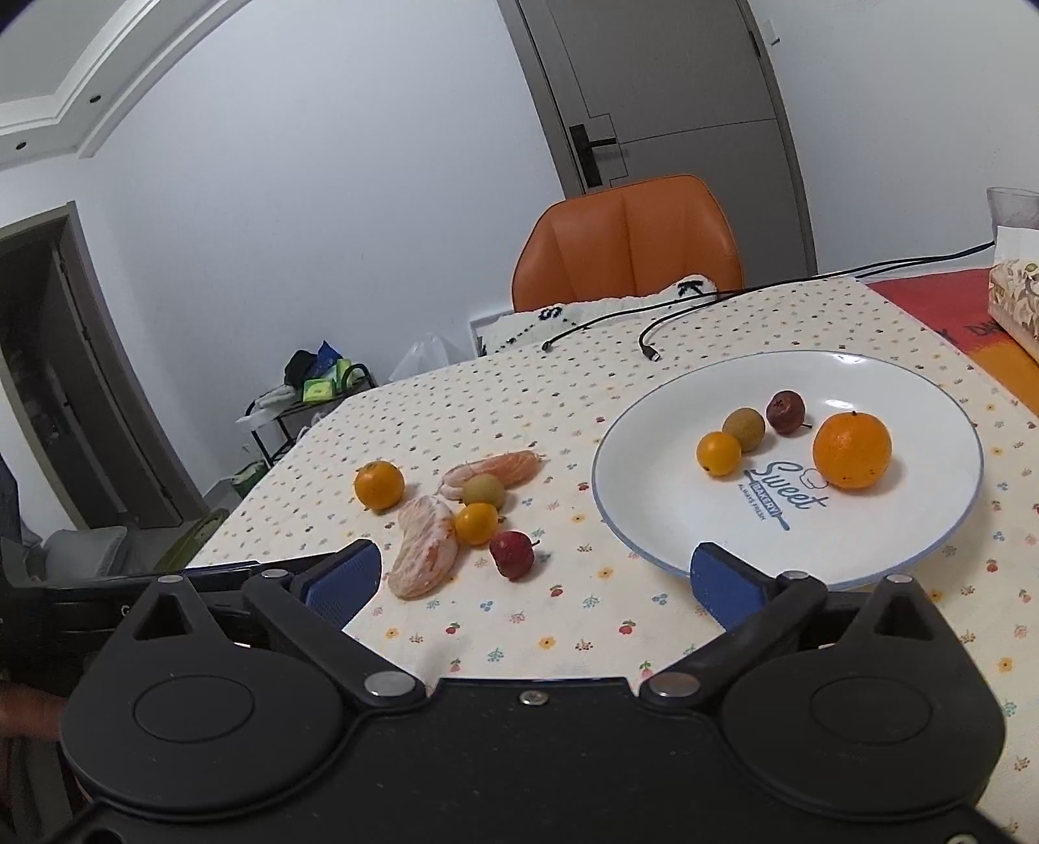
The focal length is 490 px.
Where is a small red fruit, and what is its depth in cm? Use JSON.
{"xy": [512, 552], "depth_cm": 24.4}
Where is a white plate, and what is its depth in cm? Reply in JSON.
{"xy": [910, 558], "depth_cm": 12.9}
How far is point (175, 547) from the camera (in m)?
2.12
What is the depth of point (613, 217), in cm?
91.0
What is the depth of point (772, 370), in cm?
29.2
